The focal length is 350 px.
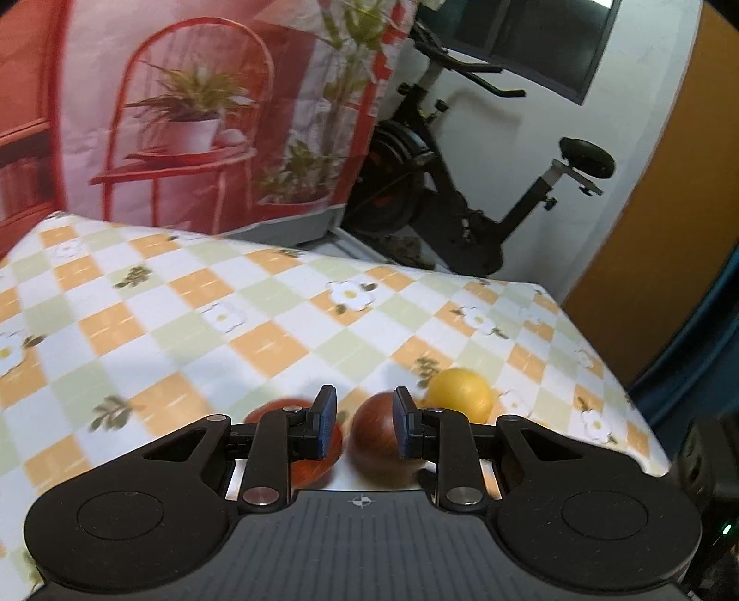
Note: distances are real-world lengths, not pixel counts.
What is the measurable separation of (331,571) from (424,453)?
71 mm

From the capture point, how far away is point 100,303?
0.903 feet

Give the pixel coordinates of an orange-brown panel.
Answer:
[669,208]

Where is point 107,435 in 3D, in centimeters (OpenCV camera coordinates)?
(-18.8, 9.0, 19.2)

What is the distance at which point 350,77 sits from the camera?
2.948 ft

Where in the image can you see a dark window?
(530,36)

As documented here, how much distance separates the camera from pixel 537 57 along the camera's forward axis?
1048 millimetres

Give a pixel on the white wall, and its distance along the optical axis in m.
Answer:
[530,138], 1.139 m

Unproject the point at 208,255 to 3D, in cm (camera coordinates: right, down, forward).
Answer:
(-18.7, -6.9, 38.7)

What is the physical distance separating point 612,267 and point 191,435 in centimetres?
92.3

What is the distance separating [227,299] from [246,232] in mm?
737

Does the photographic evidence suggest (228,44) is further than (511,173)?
No

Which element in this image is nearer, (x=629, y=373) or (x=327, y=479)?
(x=327, y=479)

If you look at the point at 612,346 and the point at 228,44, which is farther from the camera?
the point at 612,346

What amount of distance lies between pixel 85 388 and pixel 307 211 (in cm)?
105.9

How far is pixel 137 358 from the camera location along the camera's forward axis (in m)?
0.250

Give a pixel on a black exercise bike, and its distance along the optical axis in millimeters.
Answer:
[462,239], 1230 millimeters

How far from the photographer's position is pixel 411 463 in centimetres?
22.3

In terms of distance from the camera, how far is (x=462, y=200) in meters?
1.023

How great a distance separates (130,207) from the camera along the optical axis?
24.99 inches

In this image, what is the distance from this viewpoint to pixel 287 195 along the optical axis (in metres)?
1.050
